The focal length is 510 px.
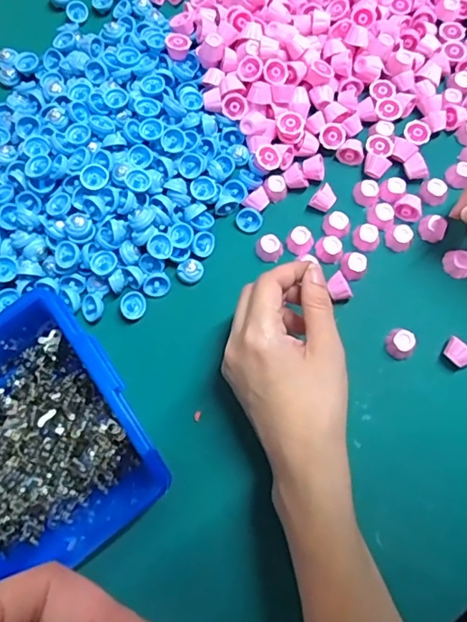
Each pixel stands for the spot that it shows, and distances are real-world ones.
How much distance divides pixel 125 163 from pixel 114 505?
0.740 ft

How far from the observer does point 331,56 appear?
1.262ft

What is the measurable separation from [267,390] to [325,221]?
14.9 cm

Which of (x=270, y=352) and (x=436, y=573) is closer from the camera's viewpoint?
(x=270, y=352)

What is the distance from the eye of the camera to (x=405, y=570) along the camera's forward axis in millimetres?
354

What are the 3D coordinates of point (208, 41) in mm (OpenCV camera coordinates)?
(-20, -214, 370)

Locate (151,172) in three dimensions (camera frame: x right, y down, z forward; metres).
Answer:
(-0.061, -0.104, 0.366)

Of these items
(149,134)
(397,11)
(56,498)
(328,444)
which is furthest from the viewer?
(397,11)

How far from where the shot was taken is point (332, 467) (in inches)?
11.73

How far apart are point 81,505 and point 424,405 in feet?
0.757

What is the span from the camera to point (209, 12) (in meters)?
0.395

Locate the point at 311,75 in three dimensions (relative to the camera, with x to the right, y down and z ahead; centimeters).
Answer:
(6.3, -19.0, 38.2)

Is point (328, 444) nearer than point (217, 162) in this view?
Yes

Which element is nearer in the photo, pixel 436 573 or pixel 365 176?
pixel 436 573

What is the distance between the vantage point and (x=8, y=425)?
13.14 inches

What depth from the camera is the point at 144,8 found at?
0.408m

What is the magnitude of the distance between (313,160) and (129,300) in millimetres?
176

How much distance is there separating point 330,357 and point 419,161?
184 millimetres

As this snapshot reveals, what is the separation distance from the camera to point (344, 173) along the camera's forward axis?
0.395 m

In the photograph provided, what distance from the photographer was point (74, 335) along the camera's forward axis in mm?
296

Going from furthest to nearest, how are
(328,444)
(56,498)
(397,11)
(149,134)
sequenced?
(397,11)
(149,134)
(56,498)
(328,444)

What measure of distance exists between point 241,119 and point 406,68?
14.4 centimetres

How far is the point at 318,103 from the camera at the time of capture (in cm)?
39.1
